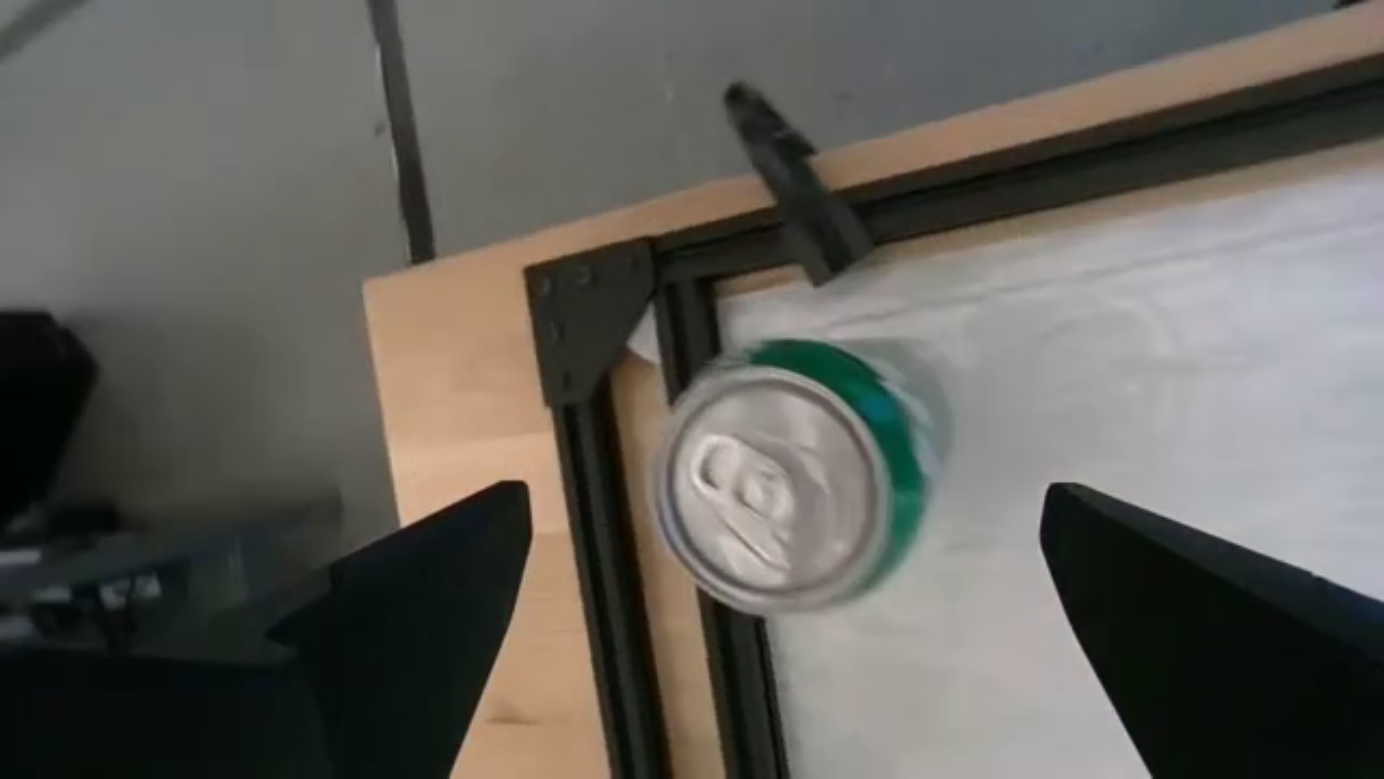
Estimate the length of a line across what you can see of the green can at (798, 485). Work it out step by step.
Actual size ~ 6.1 cm
Endpoints: (794, 610), (804, 338)
Size in the image = sqrt((804 - 794)**2 + (610 - 338)**2) = 272 px
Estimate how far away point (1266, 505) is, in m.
0.212
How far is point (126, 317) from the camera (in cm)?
175.2
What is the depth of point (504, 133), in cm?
123.6
